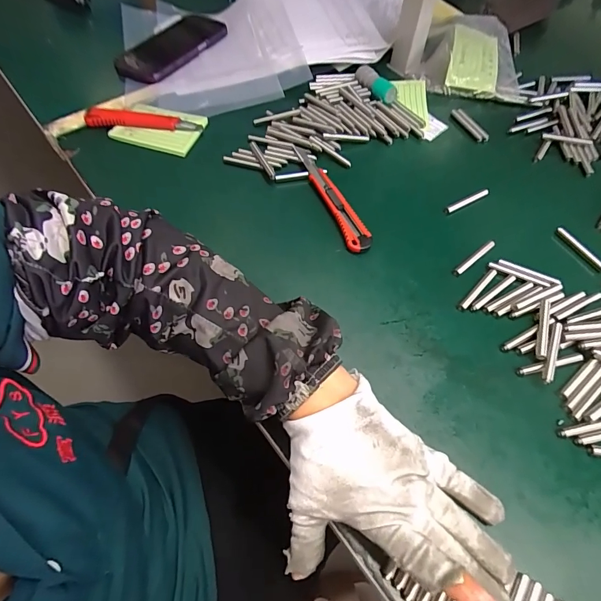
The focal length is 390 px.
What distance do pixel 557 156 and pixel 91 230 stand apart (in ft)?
1.714

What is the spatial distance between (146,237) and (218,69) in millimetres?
390

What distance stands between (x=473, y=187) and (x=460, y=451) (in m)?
0.284

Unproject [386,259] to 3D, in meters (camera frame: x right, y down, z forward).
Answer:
(0.085, -0.040, 0.383)

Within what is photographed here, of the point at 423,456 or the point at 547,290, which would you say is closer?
the point at 423,456

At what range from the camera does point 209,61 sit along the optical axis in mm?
549

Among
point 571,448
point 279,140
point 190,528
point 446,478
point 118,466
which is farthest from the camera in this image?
point 279,140

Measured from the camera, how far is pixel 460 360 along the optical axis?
328 mm

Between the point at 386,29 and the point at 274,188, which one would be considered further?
the point at 386,29

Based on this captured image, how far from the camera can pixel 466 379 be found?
1.049 feet

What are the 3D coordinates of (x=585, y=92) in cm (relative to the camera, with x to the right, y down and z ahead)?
(38.8, -28.4, 52.7)

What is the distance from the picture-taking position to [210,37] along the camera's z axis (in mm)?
562

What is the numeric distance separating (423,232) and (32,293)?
13.40 inches

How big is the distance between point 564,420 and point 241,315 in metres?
0.265

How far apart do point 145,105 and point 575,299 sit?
0.529 metres

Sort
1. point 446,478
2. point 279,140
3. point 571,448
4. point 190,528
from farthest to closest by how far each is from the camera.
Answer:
point 279,140 > point 190,528 > point 571,448 > point 446,478

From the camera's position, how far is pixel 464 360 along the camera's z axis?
0.328 metres

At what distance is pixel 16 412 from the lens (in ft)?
0.769

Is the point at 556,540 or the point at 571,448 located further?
the point at 571,448

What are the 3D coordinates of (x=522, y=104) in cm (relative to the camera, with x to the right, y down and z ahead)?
(29.8, -26.3, 51.9)

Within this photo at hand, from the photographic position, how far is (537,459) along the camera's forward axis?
291 mm

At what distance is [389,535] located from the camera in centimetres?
23.0

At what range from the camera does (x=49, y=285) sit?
223 mm
